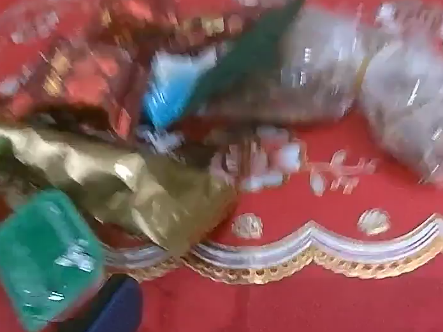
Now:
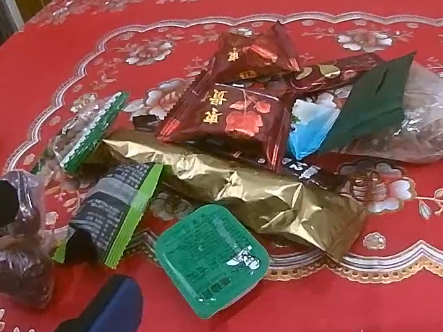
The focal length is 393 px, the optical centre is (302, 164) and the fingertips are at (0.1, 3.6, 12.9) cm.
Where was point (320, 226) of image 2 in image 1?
[159, 211]
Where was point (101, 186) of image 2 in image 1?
out of view
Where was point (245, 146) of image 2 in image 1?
[90, 117]
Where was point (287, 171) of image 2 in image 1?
[139, 144]
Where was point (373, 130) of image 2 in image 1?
[238, 83]
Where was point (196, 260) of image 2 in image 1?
[25, 259]
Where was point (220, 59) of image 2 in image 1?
[93, 24]
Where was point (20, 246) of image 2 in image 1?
out of view
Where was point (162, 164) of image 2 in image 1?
out of view
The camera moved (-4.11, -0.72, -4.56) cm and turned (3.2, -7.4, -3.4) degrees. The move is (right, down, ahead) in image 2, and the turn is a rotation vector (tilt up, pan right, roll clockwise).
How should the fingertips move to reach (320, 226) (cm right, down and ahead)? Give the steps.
Match in image 1: (159, 211)
Lens distortion: small
Without the rotation = (159, 211) rotated by (-3.2, 7.4, 3.4) degrees = (210, 224)
Parallax in x = 210 - 320 = -110 px
Pixels from centre = 210 - 302 = -92 px
Depth = (focal length × move right - pixels from centre × move ahead) / parallax = (393 × (-4.11) - (-92) × (-4.56)) / (-110) = (-1615.23 - 419.52) / (-110) = -2034.75 / (-110) = 18.5 cm
Right of the camera = (x - centre x) × depth / focal length = (320 - 302) × 18.5 / 393 = 0.8 cm
Down from the camera = (y - centre y) × depth / focal length = (226 - 164) × 18.5 / 393 = 2.9 cm
From the fingertips = (right, down, depth) - fingertips = (0.8, 2.9, 18.5) - (0.1, 3.6, 12.9) = (0.7, -0.7, 5.6) cm
Would the fingertips close on that exact spot? no
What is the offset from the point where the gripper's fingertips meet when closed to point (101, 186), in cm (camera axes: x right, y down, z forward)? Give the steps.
Match in image 1: out of view, so can't triangulate
Depth ≈ 18.8 cm
Right of the camera ≈ -10.6 cm
Down from the camera ≈ 1.1 cm
From the fingertips = (right, down, depth) - fingertips = (-10.6, 1.1, 18.8) - (0.1, 3.6, 12.9) = (-10.7, -2.5, 5.9) cm
Would the fingertips close on that exact spot? no
